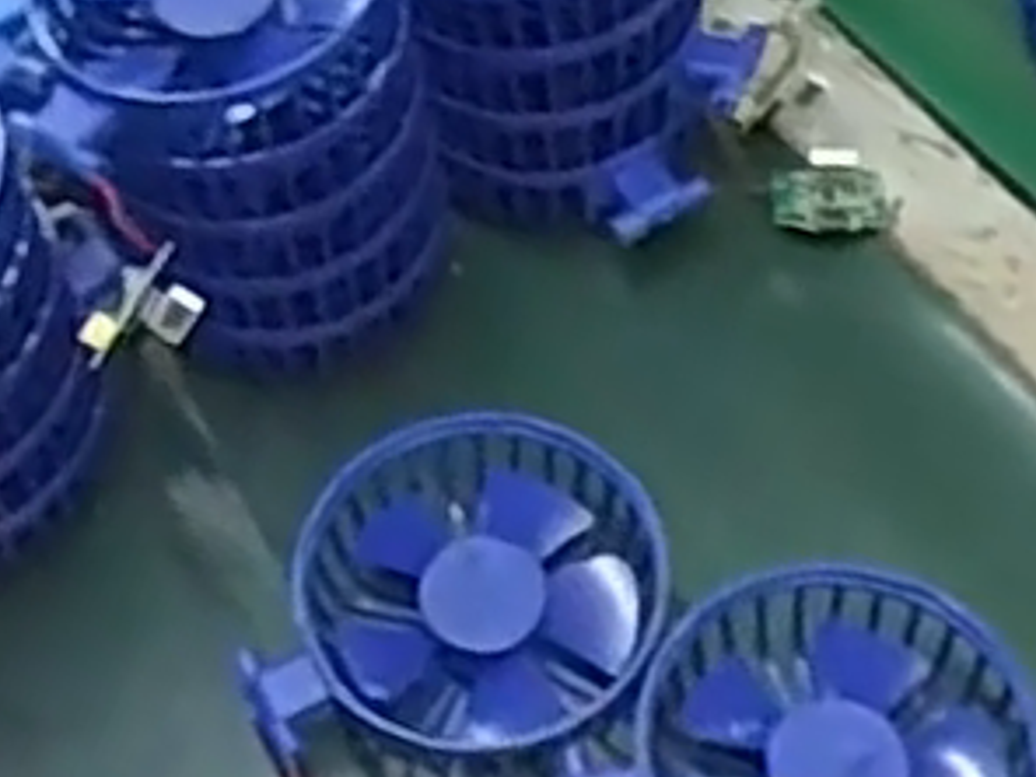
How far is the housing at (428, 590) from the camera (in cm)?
50.2
